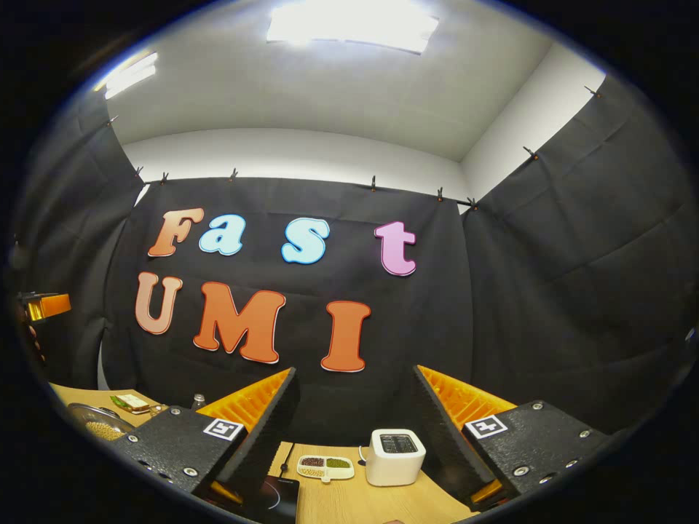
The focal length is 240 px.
the spot at pixel [230, 225] vs the spot at pixel [298, 314] farther: spot at pixel [230, 225]
measured distance the spot at pixel [331, 297] to the spot at pixel [376, 209] (inches): 19.7
lens-to-spot at pixel [489, 216] distance (inches): 36.3
deeper of the spot at pixel [331, 297] and the spot at pixel [376, 209]: spot at pixel [376, 209]
the spot at pixel [232, 241] range from camera (inches): 34.0
the spot at pixel [274, 266] camera range (inches): 32.7
the spot at pixel [489, 216] → the spot at pixel [230, 225] length (inches): 45.7
